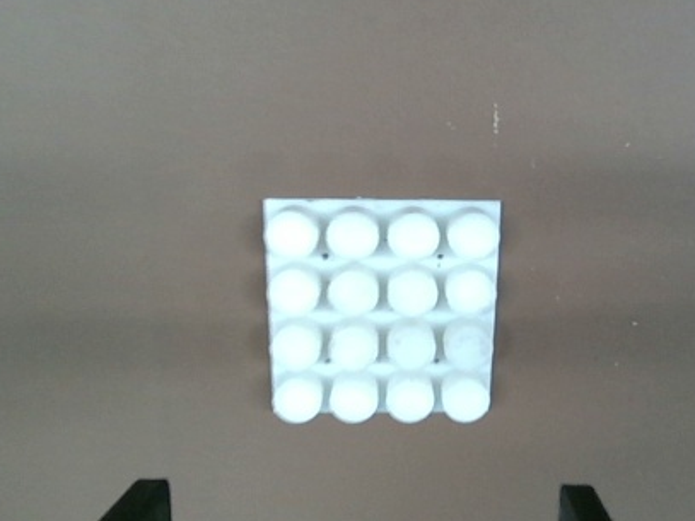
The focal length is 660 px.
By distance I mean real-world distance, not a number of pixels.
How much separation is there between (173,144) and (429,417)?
21.4 centimetres

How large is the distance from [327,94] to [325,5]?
0.143 feet

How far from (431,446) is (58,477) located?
227 mm

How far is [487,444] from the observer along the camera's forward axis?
40.0cm

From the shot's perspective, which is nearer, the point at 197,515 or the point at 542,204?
the point at 542,204

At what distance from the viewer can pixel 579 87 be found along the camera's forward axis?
1.105 ft

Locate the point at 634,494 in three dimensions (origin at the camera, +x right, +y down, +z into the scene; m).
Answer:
(0.183, 0.149, 0.404)

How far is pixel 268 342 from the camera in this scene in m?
0.388

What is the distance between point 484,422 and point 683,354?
126 millimetres

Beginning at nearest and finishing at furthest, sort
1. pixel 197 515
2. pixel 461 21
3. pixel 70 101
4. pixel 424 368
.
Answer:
1. pixel 461 21
2. pixel 70 101
3. pixel 424 368
4. pixel 197 515

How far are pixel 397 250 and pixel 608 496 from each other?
217mm

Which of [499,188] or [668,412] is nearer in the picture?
[499,188]

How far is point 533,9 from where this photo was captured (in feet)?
1.074

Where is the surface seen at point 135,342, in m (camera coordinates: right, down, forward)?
(-0.120, 0.047, 0.391)

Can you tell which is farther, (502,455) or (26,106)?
(502,455)

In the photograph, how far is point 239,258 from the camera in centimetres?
37.5

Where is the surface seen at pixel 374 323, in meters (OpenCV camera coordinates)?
(0.016, 0.036, 0.376)

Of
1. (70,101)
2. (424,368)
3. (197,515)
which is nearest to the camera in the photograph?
(70,101)

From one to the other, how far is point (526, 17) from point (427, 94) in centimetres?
6.3

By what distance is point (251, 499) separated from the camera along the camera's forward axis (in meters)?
0.418

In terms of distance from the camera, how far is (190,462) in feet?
1.351

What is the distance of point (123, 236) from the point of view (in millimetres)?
374

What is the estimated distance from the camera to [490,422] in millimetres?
396
